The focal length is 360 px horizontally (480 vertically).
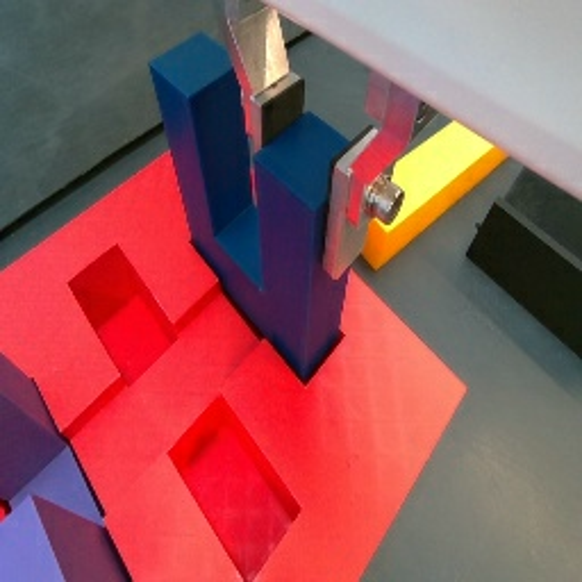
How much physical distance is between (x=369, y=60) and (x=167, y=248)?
7.02 inches

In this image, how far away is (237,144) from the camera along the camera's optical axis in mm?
186

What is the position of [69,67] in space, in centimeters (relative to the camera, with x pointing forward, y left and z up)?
(30.6, 18.6, 14.8)

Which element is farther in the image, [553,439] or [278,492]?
[553,439]

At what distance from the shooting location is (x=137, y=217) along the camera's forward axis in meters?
0.237

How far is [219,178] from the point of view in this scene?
0.608ft

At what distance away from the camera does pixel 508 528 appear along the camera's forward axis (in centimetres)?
21.5

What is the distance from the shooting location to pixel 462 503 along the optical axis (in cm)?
22.0

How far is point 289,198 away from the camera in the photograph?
0.419 feet

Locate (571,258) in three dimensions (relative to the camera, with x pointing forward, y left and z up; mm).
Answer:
(243, -198, 18)

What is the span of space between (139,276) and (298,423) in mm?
118

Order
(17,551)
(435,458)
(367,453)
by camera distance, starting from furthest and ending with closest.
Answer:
1. (435,458)
2. (367,453)
3. (17,551)

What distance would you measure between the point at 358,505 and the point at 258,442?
5.3 cm

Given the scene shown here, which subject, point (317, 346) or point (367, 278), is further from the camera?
point (367, 278)

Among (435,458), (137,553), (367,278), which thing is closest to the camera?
(137,553)

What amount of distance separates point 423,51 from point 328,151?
0.225 feet

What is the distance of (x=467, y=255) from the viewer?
0.992 ft

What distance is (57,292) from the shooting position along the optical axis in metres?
0.211

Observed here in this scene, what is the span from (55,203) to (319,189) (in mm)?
286

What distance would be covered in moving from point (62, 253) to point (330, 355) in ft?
0.569

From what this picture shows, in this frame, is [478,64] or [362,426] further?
[362,426]

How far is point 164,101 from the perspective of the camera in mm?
169

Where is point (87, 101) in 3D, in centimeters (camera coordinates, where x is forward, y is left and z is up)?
(31.5, 17.6, 12.9)
